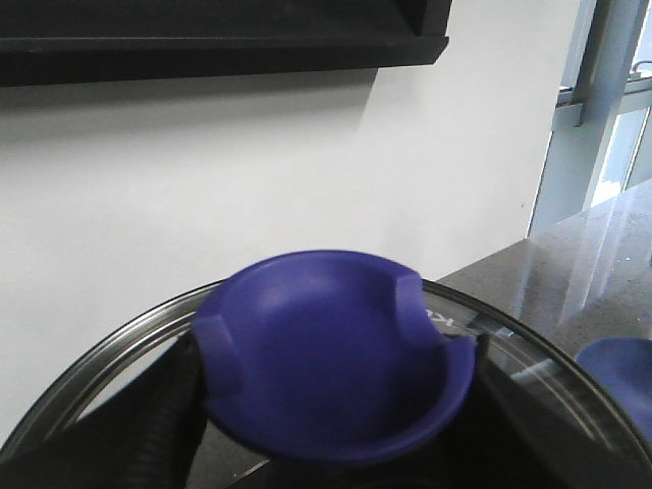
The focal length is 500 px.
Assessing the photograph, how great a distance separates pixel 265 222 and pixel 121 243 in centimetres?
12.9

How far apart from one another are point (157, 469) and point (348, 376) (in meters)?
0.039

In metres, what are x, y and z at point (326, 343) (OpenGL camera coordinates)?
(0.000, -0.026, -0.109)

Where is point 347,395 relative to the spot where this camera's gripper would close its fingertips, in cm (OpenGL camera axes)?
(0.5, -0.1, 1.6)

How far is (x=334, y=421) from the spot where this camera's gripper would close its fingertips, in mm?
20

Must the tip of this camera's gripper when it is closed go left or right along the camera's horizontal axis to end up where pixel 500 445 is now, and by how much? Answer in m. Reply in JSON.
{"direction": "right", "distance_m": 0.029}

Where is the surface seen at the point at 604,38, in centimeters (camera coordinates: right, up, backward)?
(72.1, 48.2, -131.5)

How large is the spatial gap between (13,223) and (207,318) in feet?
0.922

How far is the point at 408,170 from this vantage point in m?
0.567

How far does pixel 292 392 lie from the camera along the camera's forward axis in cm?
10.1

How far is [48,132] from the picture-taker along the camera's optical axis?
0.315 m

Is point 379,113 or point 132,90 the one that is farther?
point 379,113

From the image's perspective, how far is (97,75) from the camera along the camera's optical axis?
26.0 cm

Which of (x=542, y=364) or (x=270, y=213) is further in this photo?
(x=270, y=213)

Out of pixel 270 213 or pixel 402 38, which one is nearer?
pixel 402 38

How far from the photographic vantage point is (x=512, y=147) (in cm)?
69.6

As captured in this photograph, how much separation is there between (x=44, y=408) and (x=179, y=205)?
0.262 meters

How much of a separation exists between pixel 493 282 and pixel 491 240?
0.079 m

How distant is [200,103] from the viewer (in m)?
0.375

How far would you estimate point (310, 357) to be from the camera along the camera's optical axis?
10.7cm

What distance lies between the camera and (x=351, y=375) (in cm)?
10.4

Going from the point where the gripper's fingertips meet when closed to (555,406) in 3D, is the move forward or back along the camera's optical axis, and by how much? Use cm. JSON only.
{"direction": "forward", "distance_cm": 4.2}

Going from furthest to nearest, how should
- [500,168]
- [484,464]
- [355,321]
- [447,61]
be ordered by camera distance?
[500,168], [447,61], [355,321], [484,464]

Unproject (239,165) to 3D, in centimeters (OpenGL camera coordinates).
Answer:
(-7.2, 4.9, -41.9)

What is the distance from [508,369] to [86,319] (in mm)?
320

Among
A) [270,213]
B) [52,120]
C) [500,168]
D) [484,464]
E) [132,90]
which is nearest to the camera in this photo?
[484,464]

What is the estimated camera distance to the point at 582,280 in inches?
28.74
